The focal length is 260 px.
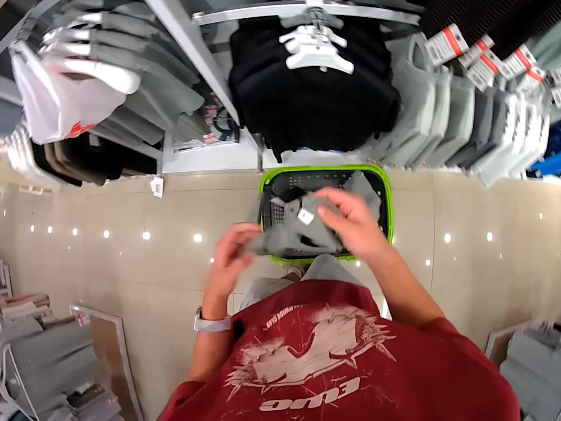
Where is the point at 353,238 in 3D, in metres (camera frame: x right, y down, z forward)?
(0.092, 0.035, 0.315)

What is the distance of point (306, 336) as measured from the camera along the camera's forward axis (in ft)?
1.12

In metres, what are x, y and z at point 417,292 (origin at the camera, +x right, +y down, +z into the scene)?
(0.212, 0.124, 0.344)

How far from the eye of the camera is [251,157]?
1408mm

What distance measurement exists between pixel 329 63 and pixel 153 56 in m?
0.42

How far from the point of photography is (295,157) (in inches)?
51.98

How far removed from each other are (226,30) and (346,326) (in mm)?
1007

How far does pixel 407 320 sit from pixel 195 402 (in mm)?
327

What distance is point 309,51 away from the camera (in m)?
0.51

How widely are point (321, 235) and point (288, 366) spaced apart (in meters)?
0.19

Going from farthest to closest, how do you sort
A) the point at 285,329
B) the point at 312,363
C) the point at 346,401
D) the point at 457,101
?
the point at 457,101, the point at 285,329, the point at 312,363, the point at 346,401

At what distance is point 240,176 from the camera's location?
1495mm

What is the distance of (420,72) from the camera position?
23.04 inches

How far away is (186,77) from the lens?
65.1 centimetres

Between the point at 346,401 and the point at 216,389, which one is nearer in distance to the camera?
the point at 346,401

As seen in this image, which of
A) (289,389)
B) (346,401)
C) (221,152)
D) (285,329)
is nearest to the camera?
(346,401)

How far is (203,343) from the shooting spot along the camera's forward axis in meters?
0.39

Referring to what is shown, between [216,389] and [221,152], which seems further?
[221,152]

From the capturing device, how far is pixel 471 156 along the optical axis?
705 mm

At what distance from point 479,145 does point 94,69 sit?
1057 millimetres

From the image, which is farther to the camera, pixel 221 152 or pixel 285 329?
pixel 221 152

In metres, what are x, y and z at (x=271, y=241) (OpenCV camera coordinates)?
(-0.014, 0.048, 0.408)

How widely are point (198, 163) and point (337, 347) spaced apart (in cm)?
137.9
